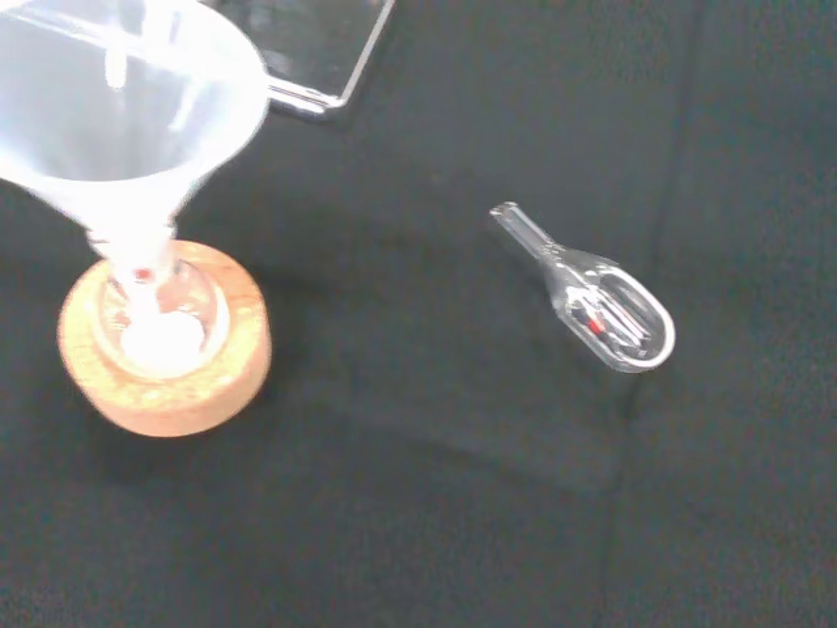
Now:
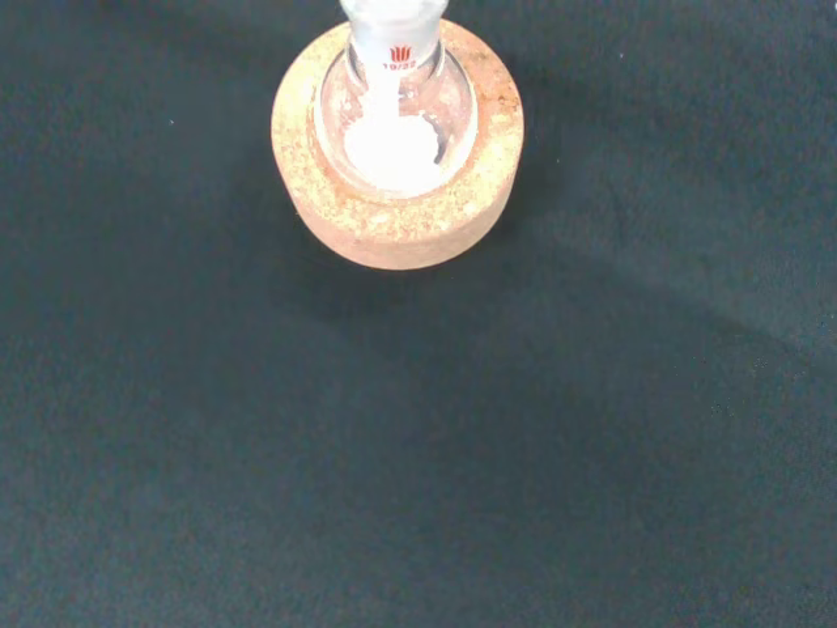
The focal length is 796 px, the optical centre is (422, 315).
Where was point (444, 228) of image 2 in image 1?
[204, 397]
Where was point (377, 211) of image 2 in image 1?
[149, 389]
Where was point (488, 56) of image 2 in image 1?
[233, 267]
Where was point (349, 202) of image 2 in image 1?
[127, 385]
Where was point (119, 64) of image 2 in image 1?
out of view
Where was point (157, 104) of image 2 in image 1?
out of view
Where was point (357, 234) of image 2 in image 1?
[134, 409]
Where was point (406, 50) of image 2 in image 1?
[145, 271]
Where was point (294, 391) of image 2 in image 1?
[91, 547]
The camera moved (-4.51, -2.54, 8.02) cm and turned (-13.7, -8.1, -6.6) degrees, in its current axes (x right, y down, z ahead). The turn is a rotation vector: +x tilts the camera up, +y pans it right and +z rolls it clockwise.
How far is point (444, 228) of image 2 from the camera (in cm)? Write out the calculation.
Same point in image 1: (204, 397)
Lens distortion: small
With the camera's turn undone = (204, 397) rotated by (13.7, 8.1, 6.6) degrees = (323, 187)
Disparity in x = 323 - 444 = -121 px
Pixels from centre = 323 - 422 = -99 px
Depth = (focal length · move right - pixels from centre · move ahead) / disparity = (796 · (-4.51) - (-99) · 8.02) / (-121) = (-3589.96 - (-793.98)) / (-121) = -2795.98 / (-121) = 23.1 cm
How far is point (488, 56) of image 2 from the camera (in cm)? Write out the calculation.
Same point in image 1: (233, 267)
Lens distortion: small
With the camera's turn undone = (233, 267) rotated by (13.7, 8.1, 6.6) degrees = (361, 57)
Disparity in x = 361 - 488 = -127 px
Pixels from centre = 361 - 422 = -61 px
Depth = (focal length · move right - pixels from centre · move ahead) / disparity = (796 · (-4.51) - (-61) · 8.02) / (-127) = (-3589.96 - (-489.22)) / (-127) = -3100.74 / (-127) = 24.4 cm
